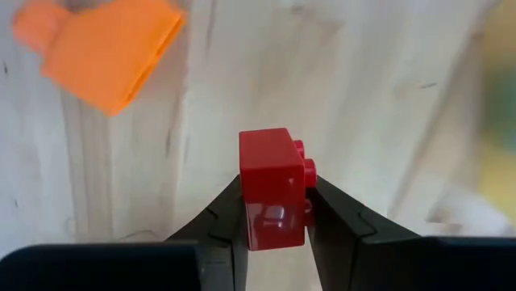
Question: Set the gripper width for the small red block @ <272, 190>: how wide is it in centimetres? Leave out the unit.
Answer: 2.0

Question: Which is the more faraway one, the orange block @ <105, 48> or the small red block @ <272, 190>?
Answer: orange block

Question: What size is the small red block @ <272, 190> along its longest edge in centimetres? Leave out the unit.
Answer: 4.4

